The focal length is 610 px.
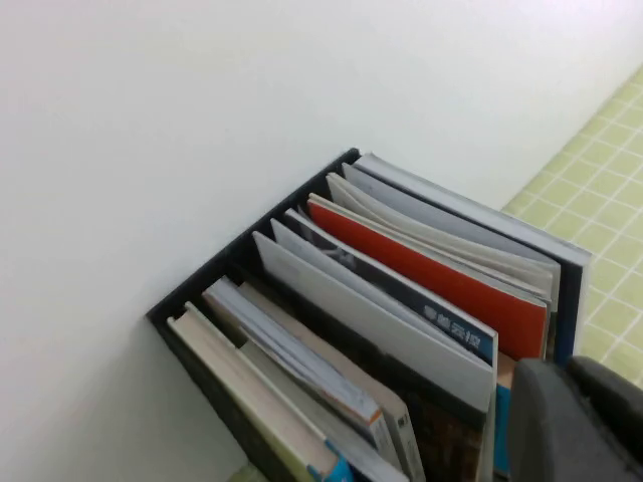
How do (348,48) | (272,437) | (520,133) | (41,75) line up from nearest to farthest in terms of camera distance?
(41,75), (272,437), (348,48), (520,133)

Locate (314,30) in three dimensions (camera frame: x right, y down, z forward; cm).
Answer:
(-0.7, -16.3, 46.2)

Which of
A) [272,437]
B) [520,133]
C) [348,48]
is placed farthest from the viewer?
[520,133]

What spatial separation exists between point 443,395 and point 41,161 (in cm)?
29.7

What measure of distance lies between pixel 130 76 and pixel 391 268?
0.766 ft

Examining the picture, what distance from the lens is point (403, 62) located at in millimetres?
558

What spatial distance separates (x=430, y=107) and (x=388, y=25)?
12.5cm

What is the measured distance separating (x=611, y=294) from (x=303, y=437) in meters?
0.513

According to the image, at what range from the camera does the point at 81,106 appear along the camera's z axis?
0.357 m

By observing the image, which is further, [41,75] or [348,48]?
[348,48]

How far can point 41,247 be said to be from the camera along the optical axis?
15.15 inches

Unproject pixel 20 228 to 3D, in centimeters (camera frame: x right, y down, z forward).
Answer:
(-18.1, -1.1, 36.8)

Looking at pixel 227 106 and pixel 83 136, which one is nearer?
pixel 83 136

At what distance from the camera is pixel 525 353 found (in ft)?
1.400

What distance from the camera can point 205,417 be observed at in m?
0.596

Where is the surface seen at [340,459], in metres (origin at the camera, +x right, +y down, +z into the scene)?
(0.010, 0.128, 0.369)

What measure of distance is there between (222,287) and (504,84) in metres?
0.429

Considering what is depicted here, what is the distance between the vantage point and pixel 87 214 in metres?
0.396

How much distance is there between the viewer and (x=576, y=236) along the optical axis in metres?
0.823

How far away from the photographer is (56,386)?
1.474 feet

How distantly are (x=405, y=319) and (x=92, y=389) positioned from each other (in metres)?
0.250

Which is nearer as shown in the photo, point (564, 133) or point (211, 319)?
point (211, 319)

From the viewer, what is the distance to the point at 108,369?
0.476 meters
